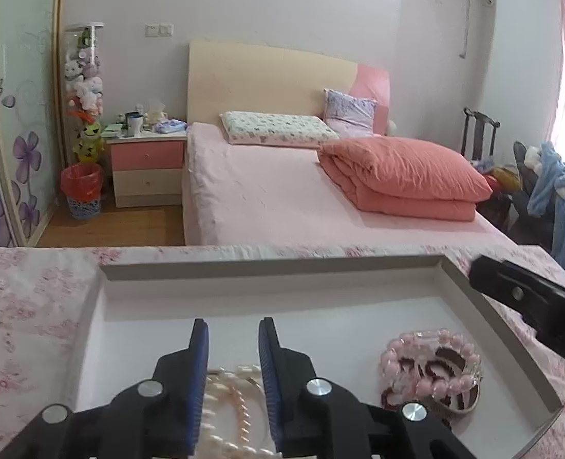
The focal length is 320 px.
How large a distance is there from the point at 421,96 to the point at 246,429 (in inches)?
112.66

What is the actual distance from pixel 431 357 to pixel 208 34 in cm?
210.8

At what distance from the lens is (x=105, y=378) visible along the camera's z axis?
0.156 metres

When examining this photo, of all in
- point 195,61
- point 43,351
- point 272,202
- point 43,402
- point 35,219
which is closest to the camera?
point 43,402

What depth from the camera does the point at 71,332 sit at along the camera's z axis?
0.180 metres

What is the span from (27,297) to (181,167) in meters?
1.665

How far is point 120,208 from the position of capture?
5.793 feet

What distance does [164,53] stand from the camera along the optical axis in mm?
1692

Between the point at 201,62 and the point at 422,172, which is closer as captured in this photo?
the point at 422,172

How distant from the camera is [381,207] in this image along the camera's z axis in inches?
46.34

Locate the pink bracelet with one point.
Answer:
(425,359)

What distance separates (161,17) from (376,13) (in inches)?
60.97

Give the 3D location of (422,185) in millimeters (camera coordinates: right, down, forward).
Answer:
(547, -173, 1136)

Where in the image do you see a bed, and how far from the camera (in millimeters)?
[312, 194], 1237 millimeters

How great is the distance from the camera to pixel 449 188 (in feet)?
3.848

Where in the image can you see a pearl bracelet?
(235, 418)

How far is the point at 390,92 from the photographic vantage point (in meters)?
2.301

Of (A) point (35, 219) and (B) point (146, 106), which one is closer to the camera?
(A) point (35, 219)

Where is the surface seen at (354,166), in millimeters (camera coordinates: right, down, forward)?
(297, -256, 1255)

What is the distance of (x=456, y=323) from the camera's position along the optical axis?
258 mm

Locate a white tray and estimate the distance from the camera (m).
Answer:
[338, 312], 0.249 m
